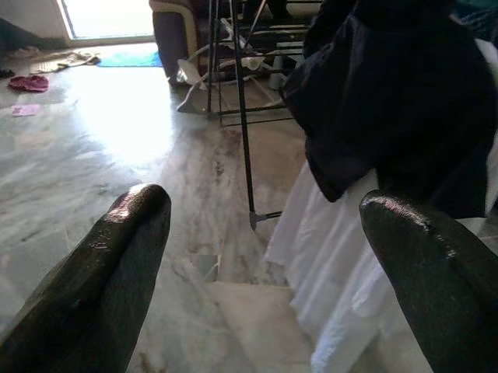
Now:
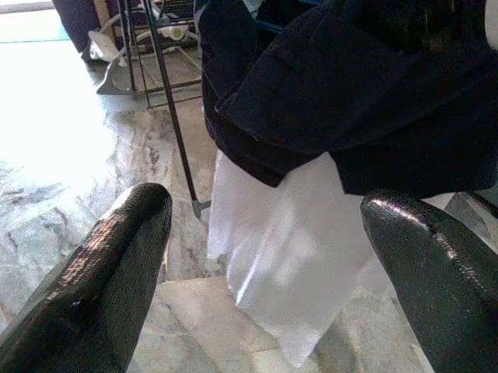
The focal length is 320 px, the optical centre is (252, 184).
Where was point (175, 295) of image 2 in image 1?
[224, 295]
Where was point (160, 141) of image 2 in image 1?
[226, 156]
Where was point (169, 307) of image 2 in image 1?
[217, 305]
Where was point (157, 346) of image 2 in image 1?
[202, 338]
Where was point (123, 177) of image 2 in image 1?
[190, 184]
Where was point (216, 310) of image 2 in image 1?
[260, 316]
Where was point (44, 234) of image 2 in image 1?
hidden
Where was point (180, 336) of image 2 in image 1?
[223, 333]
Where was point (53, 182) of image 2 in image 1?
[132, 181]
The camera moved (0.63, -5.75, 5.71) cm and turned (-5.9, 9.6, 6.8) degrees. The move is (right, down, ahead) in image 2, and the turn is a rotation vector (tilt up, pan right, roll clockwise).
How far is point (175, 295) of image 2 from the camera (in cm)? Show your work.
In image 1: (224, 295)
Lens distortion: small
Corrected for the turn = (224, 295) rotated by (5.9, -9.6, -6.8) degrees = (182, 267)
Disparity in y = 267 − 295 = -28 px
Pixels from centre = 267 − 184 = 83 px
Depth = (focal length × move down − pixels from centre × move ahead) ÷ disparity = (320 × (-5.75) − 83 × 5.71) ÷ (-28) = (-1840 − 473.93) ÷ (-28) = -2313.93 ÷ (-28) = 82.6 cm
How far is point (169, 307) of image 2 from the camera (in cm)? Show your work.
In image 1: (217, 305)
Lens distortion: small
Corrected for the turn = (217, 305) rotated by (5.9, -9.6, -6.8) degrees = (176, 278)
Disparity in y = 278 − 307 = -29 px
Pixels from centre = 278 − 184 = 94 px
Depth = (focal length × move down − pixels from centre × move ahead) ÷ disparity = (320 × (-5.75) − 94 × 5.71) ÷ (-29) = (-1840 − 536.74) ÷ (-29) = -2376.74 ÷ (-29) = 82.0 cm
